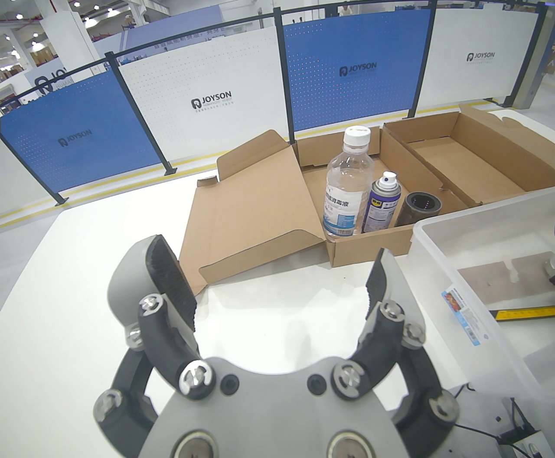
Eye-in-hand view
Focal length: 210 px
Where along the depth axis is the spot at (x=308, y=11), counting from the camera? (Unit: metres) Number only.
1.73
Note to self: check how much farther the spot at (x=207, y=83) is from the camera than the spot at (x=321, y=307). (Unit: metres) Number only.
1.63
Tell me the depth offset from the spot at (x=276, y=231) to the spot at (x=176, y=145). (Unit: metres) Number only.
1.94
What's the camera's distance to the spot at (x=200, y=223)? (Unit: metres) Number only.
0.45
